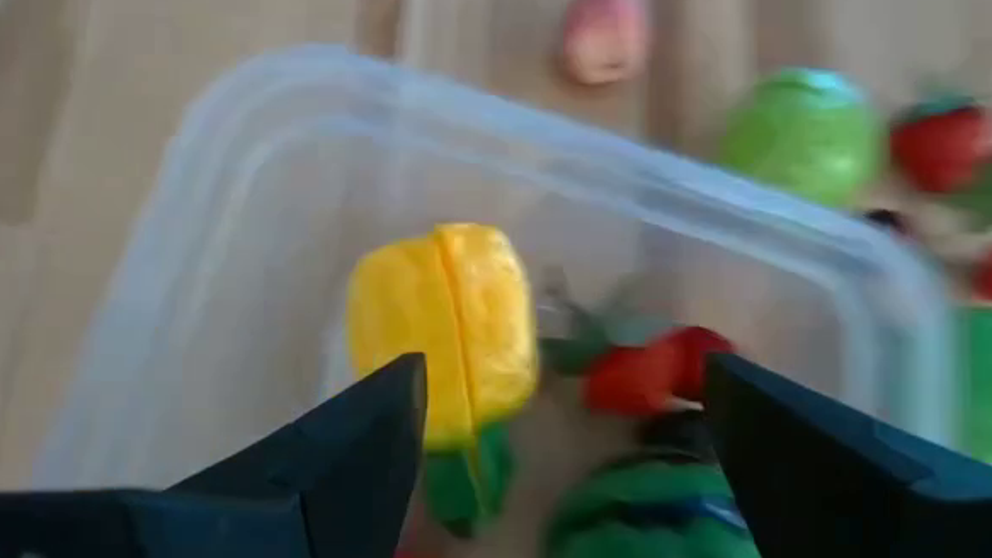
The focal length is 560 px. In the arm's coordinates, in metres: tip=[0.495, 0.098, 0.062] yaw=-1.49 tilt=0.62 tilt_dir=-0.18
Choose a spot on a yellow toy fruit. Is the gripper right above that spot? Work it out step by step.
Yellow toy fruit: pixel (446, 329)
Going straight down, the gripper lands at: (537, 385)
Offset right in the picture ≈ -0.023 m
Offset up in the picture ≈ 0.012 m
Picture right, in the arm's axes = (cos(yaw), sin(yaw)) = (cos(-1.49), sin(-1.49)) = (0.081, -0.997)
Picture up, in the arm's axes = (-sin(yaw), cos(yaw)) = (0.997, 0.081)
Move = offset right · picture right + offset up · picture up = -0.023 · (0.081, -0.997) + 0.012 · (0.997, 0.081) = (0.010, 0.024) m
Goal = tip + move = (0.495, 0.098) + (0.010, 0.024) = (0.505, 0.122) m
Length of the move = √(0.010² + 0.024²) = 0.026 m
Lined up (within 0.02 m)? 0.026 ≥ 0.02, so no
